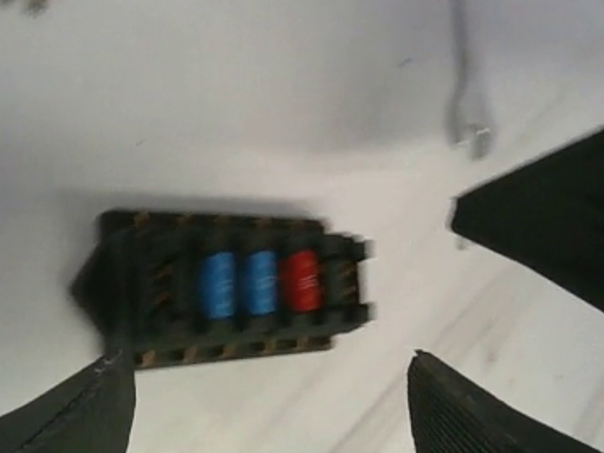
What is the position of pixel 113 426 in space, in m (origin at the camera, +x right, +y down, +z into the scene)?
(-0.038, 0.041, 0.129)

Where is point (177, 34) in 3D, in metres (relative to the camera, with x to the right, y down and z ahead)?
(-0.045, -0.068, 0.237)

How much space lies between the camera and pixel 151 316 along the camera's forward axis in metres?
0.19

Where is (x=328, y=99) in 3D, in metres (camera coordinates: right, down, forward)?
(0.011, -0.053, 0.282)

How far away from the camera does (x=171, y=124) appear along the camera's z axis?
0.23 metres

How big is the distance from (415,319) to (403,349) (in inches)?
0.63

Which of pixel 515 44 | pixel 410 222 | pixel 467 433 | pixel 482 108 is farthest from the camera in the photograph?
pixel 515 44

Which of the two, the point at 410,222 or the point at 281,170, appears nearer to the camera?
the point at 281,170

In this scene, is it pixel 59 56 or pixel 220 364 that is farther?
pixel 220 364

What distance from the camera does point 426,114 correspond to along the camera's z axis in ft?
1.06

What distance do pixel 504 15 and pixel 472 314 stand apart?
167 millimetres

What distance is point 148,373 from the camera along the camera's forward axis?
0.21m

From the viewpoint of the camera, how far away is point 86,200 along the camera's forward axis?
20.8 cm

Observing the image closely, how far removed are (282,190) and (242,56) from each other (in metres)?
0.05

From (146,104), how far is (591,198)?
14.4 cm

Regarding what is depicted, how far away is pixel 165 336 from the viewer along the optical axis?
0.19 metres

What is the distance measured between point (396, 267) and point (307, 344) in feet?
0.24

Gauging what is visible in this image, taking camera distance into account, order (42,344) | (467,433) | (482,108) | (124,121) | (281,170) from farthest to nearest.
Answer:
1. (482,108)
2. (281,170)
3. (124,121)
4. (42,344)
5. (467,433)

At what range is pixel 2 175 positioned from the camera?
19.2 centimetres

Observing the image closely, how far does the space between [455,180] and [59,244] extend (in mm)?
202

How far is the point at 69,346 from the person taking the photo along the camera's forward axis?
0.20m

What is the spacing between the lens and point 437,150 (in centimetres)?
32.6

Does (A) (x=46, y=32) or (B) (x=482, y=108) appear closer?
(A) (x=46, y=32)
